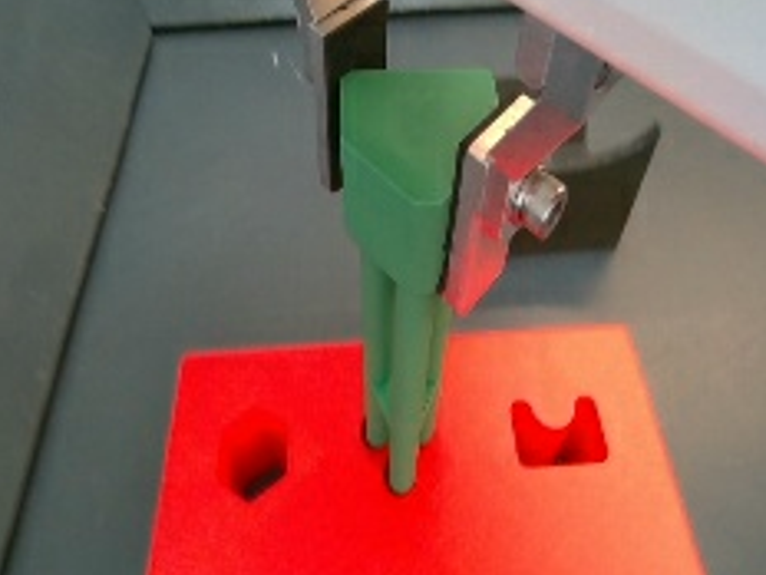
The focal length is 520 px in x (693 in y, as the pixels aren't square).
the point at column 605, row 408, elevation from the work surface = 5 cm
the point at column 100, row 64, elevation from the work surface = 3 cm
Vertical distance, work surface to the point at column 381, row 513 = 5 cm
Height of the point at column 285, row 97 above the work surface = 0 cm
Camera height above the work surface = 27 cm
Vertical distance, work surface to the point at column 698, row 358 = 0 cm
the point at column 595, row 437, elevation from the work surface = 4 cm
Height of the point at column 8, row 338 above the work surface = 3 cm
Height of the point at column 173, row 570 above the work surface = 5 cm
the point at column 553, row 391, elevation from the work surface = 5 cm
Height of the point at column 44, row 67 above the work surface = 6 cm
